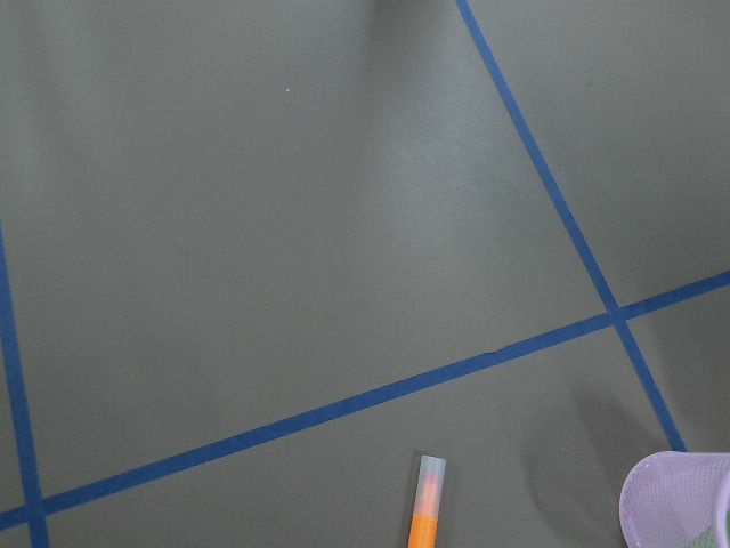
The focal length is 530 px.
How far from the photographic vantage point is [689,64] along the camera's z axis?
0.458 meters

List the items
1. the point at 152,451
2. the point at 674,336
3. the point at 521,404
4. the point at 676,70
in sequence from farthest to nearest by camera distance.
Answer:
1. the point at 676,70
2. the point at 674,336
3. the point at 521,404
4. the point at 152,451

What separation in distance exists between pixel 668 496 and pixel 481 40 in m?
0.364

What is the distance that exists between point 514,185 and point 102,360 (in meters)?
0.320

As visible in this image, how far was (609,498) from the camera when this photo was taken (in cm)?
34.5

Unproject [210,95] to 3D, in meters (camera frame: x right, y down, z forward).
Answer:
(-0.120, -0.141, 0.412)

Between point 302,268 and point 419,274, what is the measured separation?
8.3 centimetres

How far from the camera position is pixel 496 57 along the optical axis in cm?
44.4

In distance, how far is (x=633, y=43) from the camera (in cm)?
46.0

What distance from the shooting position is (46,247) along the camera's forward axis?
1.201ft

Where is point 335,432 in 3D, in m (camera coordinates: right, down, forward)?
(-0.019, 0.101, 0.344)

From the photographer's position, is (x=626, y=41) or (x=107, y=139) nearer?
(x=107, y=139)

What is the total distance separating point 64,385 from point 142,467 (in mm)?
74

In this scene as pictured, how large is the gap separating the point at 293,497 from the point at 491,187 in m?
0.261

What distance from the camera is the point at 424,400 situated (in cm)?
35.5

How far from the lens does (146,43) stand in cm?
42.2

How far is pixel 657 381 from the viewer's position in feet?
1.219

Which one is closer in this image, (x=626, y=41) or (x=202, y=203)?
(x=202, y=203)

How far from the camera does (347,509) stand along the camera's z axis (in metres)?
0.331

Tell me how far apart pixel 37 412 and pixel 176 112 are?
232 mm

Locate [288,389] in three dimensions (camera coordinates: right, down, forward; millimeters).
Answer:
(-51, 75, 350)

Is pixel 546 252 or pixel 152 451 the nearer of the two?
pixel 152 451

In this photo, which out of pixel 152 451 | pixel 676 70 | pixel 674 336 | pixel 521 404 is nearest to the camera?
pixel 152 451
